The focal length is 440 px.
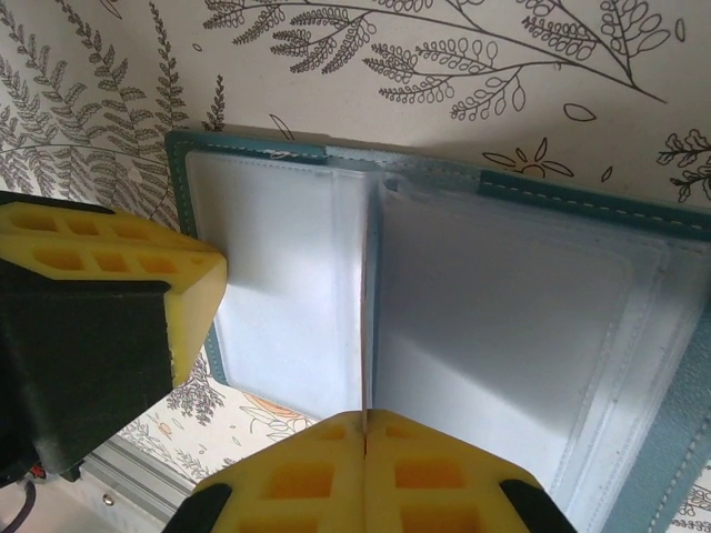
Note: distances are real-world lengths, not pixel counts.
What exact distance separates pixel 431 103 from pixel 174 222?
104 millimetres

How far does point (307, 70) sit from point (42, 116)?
0.12m

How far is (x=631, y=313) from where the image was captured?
0.324 ft

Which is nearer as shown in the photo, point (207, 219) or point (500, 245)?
point (500, 245)

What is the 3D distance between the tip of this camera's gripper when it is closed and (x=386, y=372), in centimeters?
4.6

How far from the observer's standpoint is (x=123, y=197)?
0.17 meters

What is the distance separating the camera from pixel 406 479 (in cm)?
7.1

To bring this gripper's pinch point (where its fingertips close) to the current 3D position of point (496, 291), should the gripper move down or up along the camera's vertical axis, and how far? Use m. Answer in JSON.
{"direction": "up", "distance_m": 0.029}

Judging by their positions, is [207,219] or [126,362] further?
[207,219]

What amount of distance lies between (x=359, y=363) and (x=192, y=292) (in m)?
0.06

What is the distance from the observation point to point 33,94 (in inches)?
6.36

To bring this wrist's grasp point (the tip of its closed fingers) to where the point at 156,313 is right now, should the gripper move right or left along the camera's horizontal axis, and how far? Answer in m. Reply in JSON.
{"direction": "left", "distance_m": 0.051}

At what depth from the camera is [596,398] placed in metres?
0.11

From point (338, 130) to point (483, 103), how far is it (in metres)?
0.04

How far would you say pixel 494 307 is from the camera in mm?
112

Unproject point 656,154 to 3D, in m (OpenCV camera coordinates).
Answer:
(0.060, -0.023, 0.087)

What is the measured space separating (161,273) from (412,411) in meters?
0.09

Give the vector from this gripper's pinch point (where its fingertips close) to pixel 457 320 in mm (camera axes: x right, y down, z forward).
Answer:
(26, -21, 26)

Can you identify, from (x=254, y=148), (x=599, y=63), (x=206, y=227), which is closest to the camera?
(x=599, y=63)

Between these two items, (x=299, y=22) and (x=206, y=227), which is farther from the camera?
(x=206, y=227)

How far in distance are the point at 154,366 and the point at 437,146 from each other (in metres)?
0.09

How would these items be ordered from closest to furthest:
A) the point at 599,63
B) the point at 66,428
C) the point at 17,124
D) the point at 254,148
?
the point at 599,63
the point at 66,428
the point at 254,148
the point at 17,124

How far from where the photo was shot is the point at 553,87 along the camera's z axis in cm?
9.0

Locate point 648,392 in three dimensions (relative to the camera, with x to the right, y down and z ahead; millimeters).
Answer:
(71, 31, 105)

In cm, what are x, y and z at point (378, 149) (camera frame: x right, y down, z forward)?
(0.5, -3.0, 11.2)

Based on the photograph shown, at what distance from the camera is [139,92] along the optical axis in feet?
0.45

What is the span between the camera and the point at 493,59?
0.09 meters
